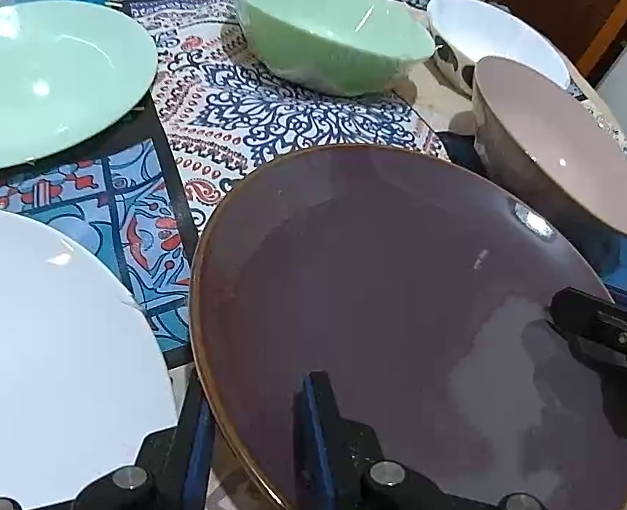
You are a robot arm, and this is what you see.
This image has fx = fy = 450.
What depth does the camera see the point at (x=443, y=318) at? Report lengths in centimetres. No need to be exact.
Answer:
17 cm
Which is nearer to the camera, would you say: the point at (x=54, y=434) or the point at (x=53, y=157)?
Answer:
The point at (x=54, y=434)
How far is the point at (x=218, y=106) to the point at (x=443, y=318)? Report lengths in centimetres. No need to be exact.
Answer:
16 cm
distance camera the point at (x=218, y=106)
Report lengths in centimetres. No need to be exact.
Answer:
23 cm
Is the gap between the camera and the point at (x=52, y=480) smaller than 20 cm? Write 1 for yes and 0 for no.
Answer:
1
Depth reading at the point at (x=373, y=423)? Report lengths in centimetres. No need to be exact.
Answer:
14 cm
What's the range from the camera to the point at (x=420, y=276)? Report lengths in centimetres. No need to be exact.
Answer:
18 cm
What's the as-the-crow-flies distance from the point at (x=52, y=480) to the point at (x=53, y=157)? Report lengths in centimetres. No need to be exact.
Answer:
16 cm
